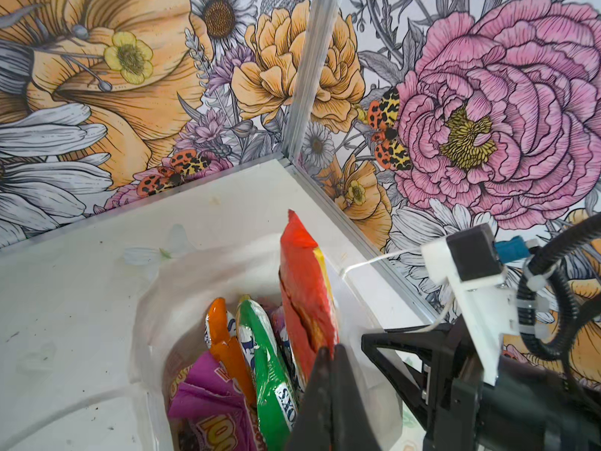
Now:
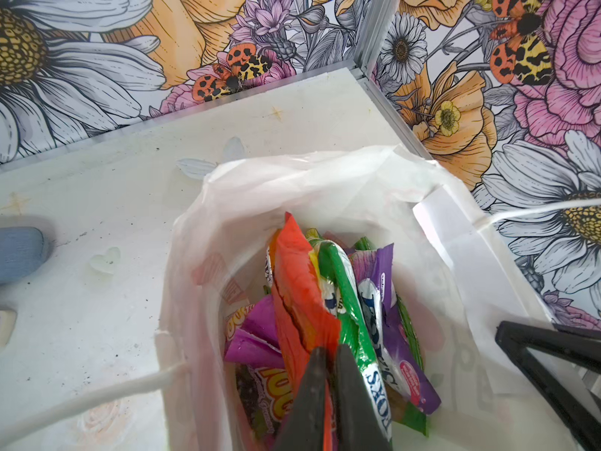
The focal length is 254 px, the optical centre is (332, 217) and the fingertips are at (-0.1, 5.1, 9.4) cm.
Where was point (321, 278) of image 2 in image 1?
[241, 326]
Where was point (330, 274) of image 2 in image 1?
[247, 322]
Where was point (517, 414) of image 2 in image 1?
[380, 397]
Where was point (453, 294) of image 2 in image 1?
[341, 326]
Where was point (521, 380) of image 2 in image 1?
[378, 372]
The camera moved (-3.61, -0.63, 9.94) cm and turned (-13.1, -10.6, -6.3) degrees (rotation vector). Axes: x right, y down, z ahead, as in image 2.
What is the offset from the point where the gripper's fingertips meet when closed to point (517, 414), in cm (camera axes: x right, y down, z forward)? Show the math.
In image 1: (380, 397)
Lens distortion: small
Without the rotation = (380, 397) rotated by (13.1, 10.6, 6.3) degrees = (406, 332)
Parallax in x = 406 - 517 = -111 px
Pixels from centre = 406 - 332 = 74 px
Depth = (focal length × move right - pixels from centre × move ahead) / parallax = (254 × (-3.61) - 74 × 9.94) / (-111) = (-916.94 - 735.56) / (-111) = -1652.5 / (-111) = 14.9 cm
Right of the camera ≈ 10.9 cm
Down from the camera ≈ 10.8 cm
From the fingertips = (right, down, depth) - fingertips = (10.9, 10.8, 14.9) - (-0.1, 5.1, 9.4) = (11.0, 5.7, 5.5) cm
Is that point where the fingertips would close? no
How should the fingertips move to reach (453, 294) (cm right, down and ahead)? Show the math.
In image 1: (341, 326)
Lens distortion: small
Without the rotation = (341, 326) rotated by (13.1, 10.6, 6.3) degrees = (378, 267)
Parallax in x = 378 - 453 = -75 px
Pixels from centre = 378 - 332 = 46 px
Depth = (focal length × move right - pixels from centre × move ahead) / parallax = (254 × (-3.61) - 46 × 9.94) / (-75) = (-916.94 - 457.24) / (-75) = -1374.18 / (-75) = 18.3 cm
Right of the camera ≈ 8.8 cm
Down from the camera ≈ 5.2 cm
From the fingertips = (right, down, depth) - fingertips = (8.8, 5.2, 18.3) - (-0.1, 5.1, 9.4) = (8.9, 0.1, 8.9) cm
Is that point where the fingertips would close? no
